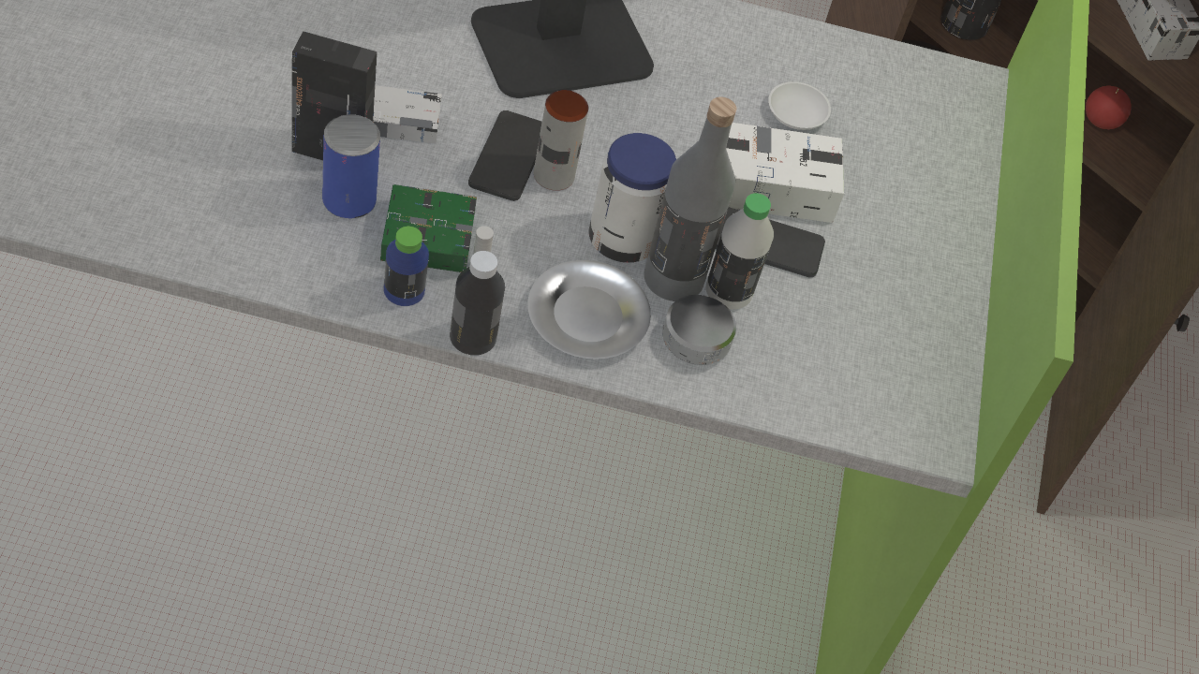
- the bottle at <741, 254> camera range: 2.04 metres
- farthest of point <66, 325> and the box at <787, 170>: Point <66, 325>
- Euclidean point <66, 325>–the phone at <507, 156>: 1.13 metres
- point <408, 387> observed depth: 3.01 metres
